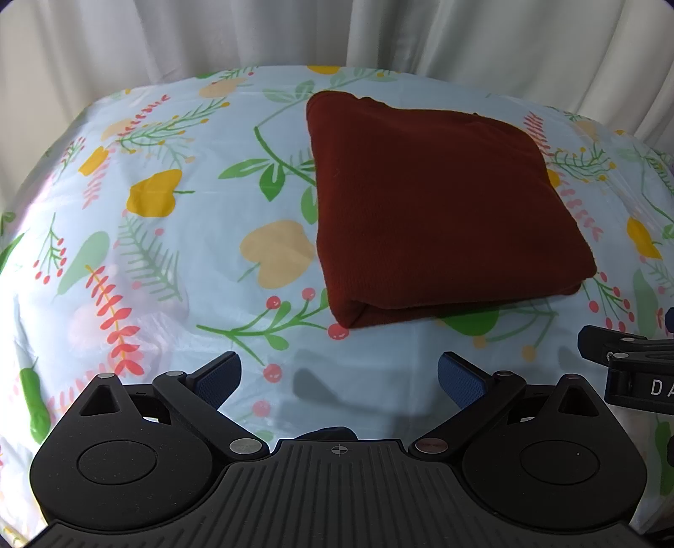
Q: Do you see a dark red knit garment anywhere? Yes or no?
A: yes
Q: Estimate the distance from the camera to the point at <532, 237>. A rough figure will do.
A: 0.20 m
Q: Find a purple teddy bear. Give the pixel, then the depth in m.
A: I don't see a purple teddy bear.
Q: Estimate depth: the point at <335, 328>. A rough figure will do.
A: 0.22 m
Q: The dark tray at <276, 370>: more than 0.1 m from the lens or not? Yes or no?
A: I can't see the dark tray here.
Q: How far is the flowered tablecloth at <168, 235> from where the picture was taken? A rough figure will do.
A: 0.27 m
